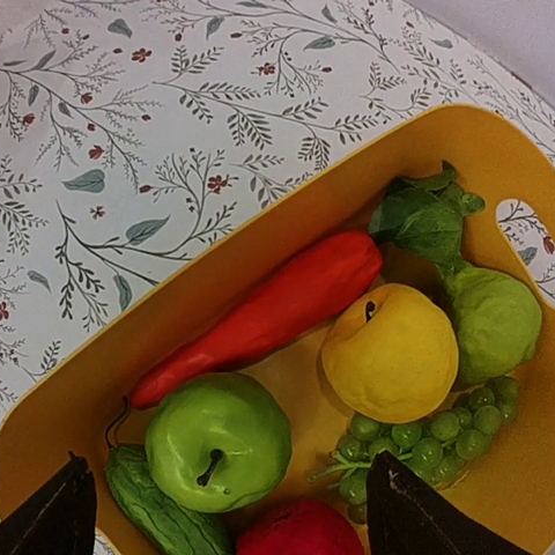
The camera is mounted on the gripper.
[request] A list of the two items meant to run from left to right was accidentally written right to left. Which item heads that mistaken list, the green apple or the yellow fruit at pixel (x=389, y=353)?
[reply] The yellow fruit.
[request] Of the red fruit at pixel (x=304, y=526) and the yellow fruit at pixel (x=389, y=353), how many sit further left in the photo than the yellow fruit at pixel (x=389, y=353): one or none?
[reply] One.
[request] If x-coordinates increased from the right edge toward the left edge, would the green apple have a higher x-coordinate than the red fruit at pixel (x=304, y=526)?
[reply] Yes.
